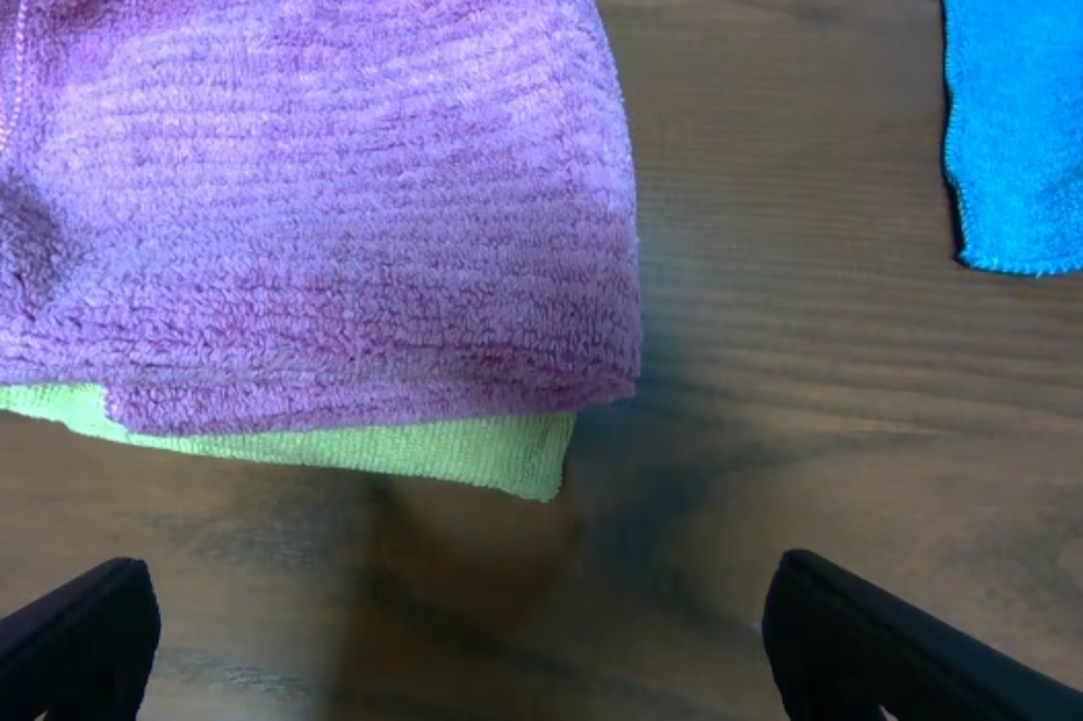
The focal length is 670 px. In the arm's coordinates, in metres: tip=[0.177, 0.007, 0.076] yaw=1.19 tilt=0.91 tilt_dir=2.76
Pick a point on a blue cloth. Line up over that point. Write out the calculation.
Blue cloth: at (1022, 21)
Where the gripper would land: (441, 631)
Gap right in the image ≈ 0.234 m
Gap up in the image ≈ 0.229 m
Image right, in the arm's axes = (cos(yaw), sin(yaw)) = (cos(1.19), sin(1.19)) = (0.372, 0.928)
Image up, in the arm's axes = (-sin(yaw), cos(yaw)) = (-0.928, 0.372)
Move = gap right * image right + gap up * image up = 0.234 * (0.372, 0.928) + 0.229 * (-0.928, 0.372) = (-0.125, 0.302) m
Target = tip + move = (0.177, 0.007) + (-0.125, 0.302) = (0.052, 0.309) m
Distance to move = sqrt((-0.125)^2 + 0.302^2) = 0.327 m
Lined up before the move (within 0.02 m)? 0.327 >= 0.02, so no
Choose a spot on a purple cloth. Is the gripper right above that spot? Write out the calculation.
Purple cloth: at (289, 227)
Where the gripper would land: (441, 631)
Gap right in the image ≈ -0.035 m
Gap up in the image ≈ 0.080 m
Image right, in the arm's axes = (cos(yaw), sin(yaw)) = (cos(1.19), sin(1.19)) = (0.372, 0.928)
Image up, in the arm's axes = (-sin(yaw), cos(yaw)) = (-0.928, 0.372)
Move = gap right * image right + gap up * image up = -0.035 * (0.372, 0.928) + 0.080 * (-0.928, 0.372) = (-0.087, -0.003) m
Target = tip + move = (0.177, 0.007) + (-0.087, -0.003) = (0.090, 0.004) m
Distance to move = sqrt((-0.087)^2 + (-0.003)^2) = 0.087 m
Lined up (within 0.02 m)? 0.087 >= 0.02, so no
